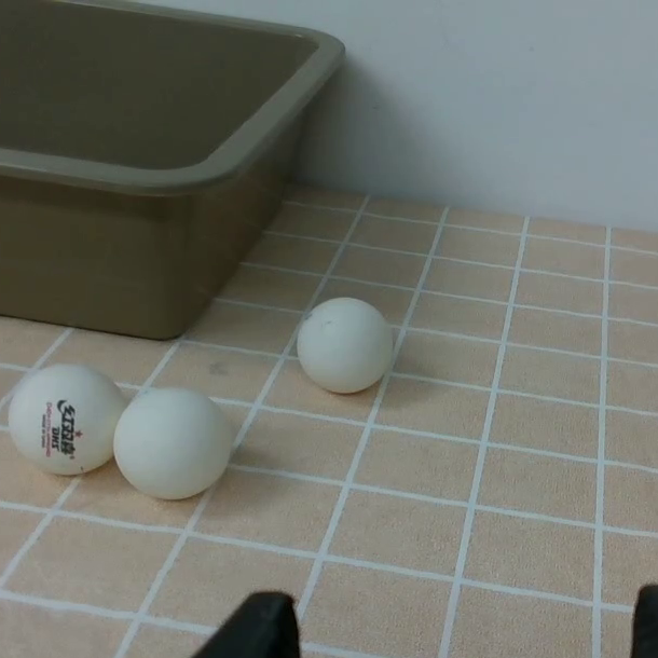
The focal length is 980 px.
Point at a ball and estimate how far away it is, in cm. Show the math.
Location: (67, 402)
Endpoints: (9, 401), (114, 433)
Apparent size = √((114 - 9)² + (433 - 401)²) = 110 px
Physical size ≈ 3.7 cm
Depth = focal length · physical size / apparent size = 980 · 3.7 / 110 = 33.0 cm
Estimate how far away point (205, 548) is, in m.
0.336
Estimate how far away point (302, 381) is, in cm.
42.3
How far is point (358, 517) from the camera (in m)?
0.356
